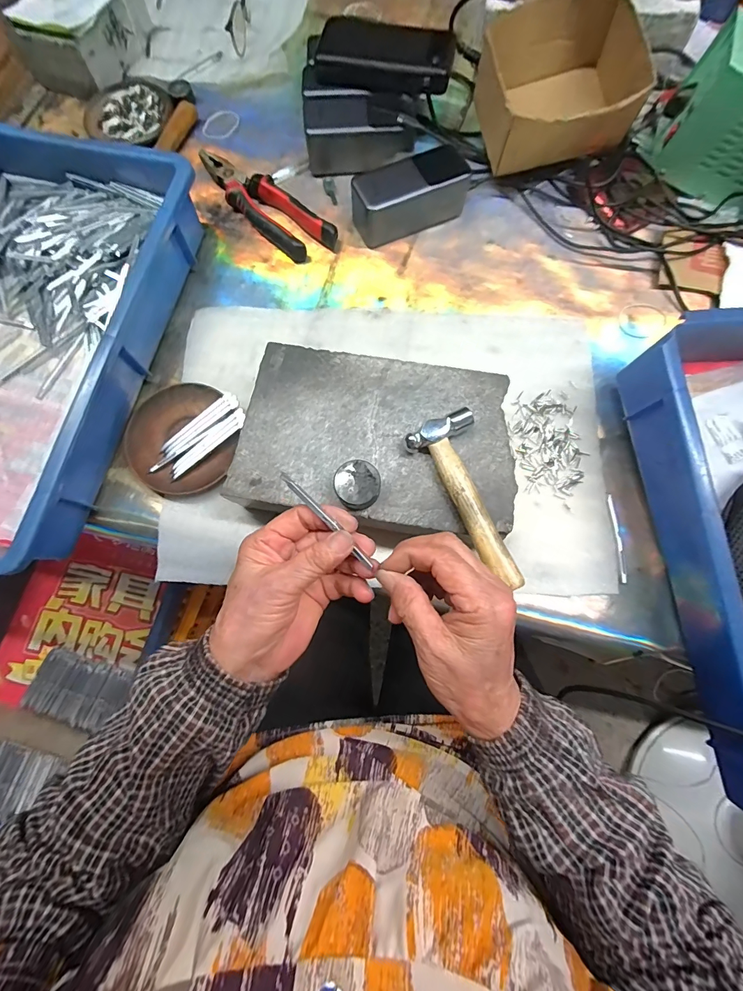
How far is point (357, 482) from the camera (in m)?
0.313
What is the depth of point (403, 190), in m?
0.424
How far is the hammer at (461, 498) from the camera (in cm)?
32.1
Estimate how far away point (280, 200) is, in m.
0.457
